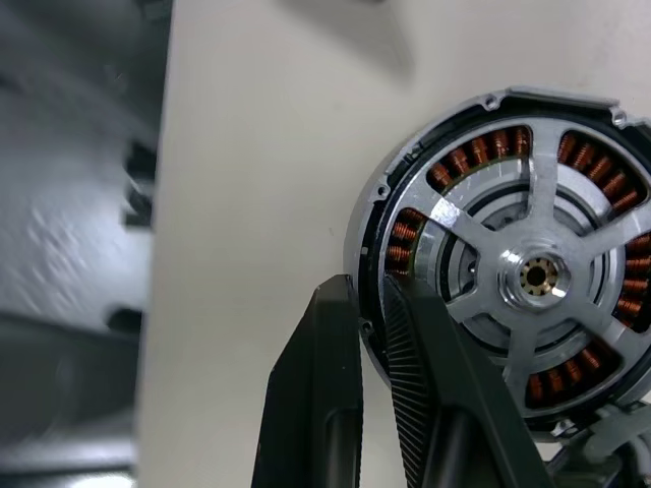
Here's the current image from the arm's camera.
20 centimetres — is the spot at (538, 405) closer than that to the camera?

Yep

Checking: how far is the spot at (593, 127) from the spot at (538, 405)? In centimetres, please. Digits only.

7.6

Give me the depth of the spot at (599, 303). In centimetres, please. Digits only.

10.4

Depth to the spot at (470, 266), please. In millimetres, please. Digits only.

106

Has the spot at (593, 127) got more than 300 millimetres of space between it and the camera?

Nope

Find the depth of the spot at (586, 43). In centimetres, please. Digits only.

15.0

